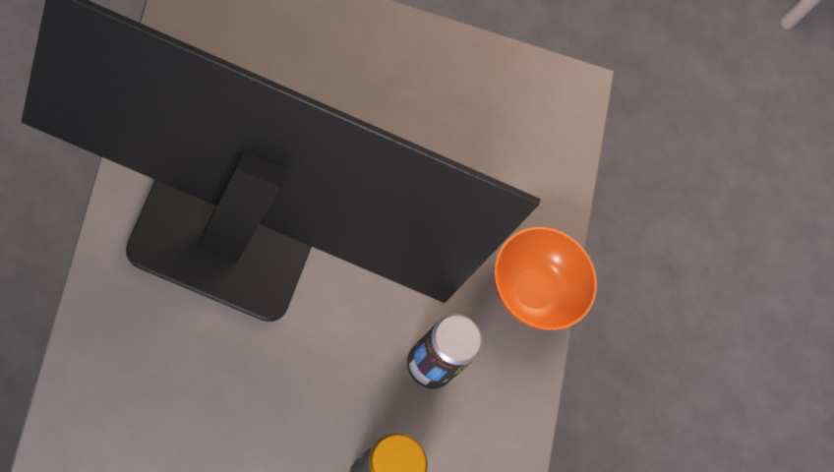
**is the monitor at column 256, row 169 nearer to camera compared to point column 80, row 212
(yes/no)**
Yes

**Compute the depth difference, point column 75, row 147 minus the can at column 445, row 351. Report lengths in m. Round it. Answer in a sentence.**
Seen from the camera, point column 75, row 147 lies further off than the can at column 445, row 351 by about 1.0 m.

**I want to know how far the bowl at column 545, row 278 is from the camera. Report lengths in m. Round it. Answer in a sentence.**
The scene depth at the bowl at column 545, row 278 is 2.4 m.

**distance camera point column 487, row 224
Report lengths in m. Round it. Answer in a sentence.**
Along the camera's viewing axis, point column 487, row 224 is 2.0 m out.

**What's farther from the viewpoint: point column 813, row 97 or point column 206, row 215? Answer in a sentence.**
Comparing how far point column 813, row 97 and point column 206, row 215 are from the camera, the farther is point column 813, row 97.

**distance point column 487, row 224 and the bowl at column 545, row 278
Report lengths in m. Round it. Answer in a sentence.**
The direct distance between point column 487, row 224 and the bowl at column 545, row 278 works out to 0.4 m.

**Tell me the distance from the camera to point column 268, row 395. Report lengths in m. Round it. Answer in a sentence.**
The camera sees point column 268, row 395 at a depth of 2.3 m.

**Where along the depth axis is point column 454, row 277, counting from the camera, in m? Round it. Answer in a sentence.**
Measured from the camera, point column 454, row 277 is 2.2 m away.

